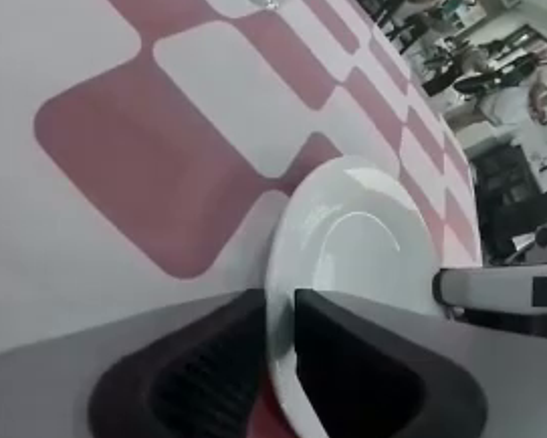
How far off is the spot at pixel 83,91 from whoever took this picture (centimetres)? Round it. about 10 centimeters
For the log: distance between the spot at pixel 83,91 and the spot at pixel 265,63 (centimetres)? Round it. about 11 centimeters
camera-to-spot at pixel 227,21 minus camera-to-spot at pixel 212,91 (centimetres)? Round it. about 2 centimeters
distance camera the spot at pixel 168,299
Answer in centimetres. Round it. about 10 centimeters
